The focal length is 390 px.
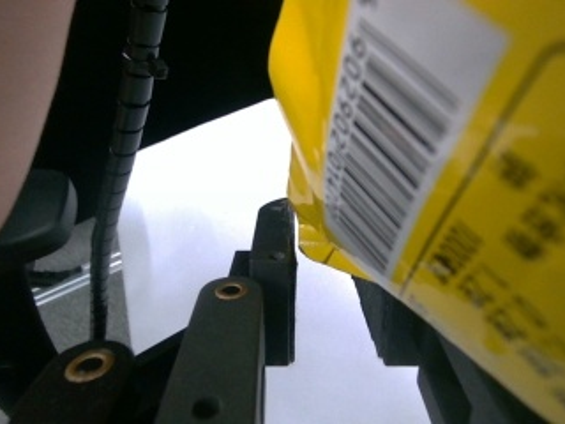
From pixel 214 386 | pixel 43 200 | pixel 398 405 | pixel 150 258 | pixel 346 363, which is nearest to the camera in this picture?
pixel 214 386

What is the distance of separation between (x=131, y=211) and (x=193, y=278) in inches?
4.24

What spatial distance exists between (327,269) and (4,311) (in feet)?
0.806

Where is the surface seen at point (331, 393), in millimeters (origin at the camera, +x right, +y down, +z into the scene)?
(25, 93, 197)

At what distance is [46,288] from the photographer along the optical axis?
3.924ft

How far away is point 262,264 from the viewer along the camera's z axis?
82mm

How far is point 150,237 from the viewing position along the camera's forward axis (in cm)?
31.0

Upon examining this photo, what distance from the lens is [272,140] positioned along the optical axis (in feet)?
1.214

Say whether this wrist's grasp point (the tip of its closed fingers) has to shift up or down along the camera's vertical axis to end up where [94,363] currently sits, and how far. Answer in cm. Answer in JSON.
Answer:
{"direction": "down", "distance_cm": 1.7}

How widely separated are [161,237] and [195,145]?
12.3 centimetres

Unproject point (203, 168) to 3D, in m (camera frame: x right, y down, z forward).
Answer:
(-0.073, -0.040, 0.361)

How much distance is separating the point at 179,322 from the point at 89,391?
202mm

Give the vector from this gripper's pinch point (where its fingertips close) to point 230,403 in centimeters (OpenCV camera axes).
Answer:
(-1.9, 1.9, -6.2)

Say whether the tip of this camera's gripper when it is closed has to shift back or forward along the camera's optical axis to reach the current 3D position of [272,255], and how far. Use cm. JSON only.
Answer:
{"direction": "back", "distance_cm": 2.8}

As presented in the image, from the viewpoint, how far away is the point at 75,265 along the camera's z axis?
123.5 cm

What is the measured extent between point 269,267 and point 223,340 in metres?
0.023

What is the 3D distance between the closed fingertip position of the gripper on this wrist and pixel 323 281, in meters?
0.139

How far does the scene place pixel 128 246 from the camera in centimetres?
30.9

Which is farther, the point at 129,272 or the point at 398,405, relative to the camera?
the point at 129,272

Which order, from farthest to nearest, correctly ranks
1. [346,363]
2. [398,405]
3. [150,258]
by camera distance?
[150,258]
[346,363]
[398,405]

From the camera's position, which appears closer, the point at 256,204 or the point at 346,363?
the point at 346,363

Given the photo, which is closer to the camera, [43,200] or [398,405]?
[398,405]

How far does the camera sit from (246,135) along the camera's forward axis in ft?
1.268

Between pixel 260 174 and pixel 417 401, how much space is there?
0.216 metres

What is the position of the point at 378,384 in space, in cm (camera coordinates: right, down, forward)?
(4.9, 8.8, 19.4)

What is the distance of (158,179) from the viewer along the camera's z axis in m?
0.366

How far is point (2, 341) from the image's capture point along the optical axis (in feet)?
1.004
